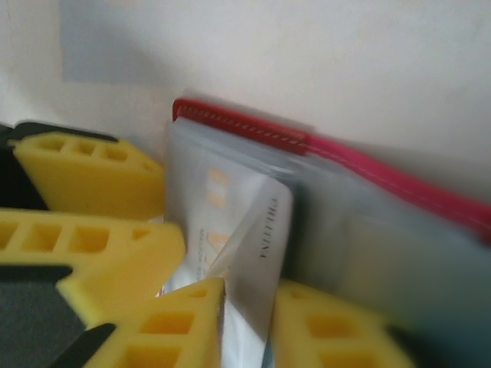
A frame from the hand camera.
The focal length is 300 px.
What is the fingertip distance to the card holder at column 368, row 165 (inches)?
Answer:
About 2.1 in.
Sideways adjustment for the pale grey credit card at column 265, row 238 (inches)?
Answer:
0.2 in right.
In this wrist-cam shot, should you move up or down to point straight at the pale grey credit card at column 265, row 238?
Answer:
Up.
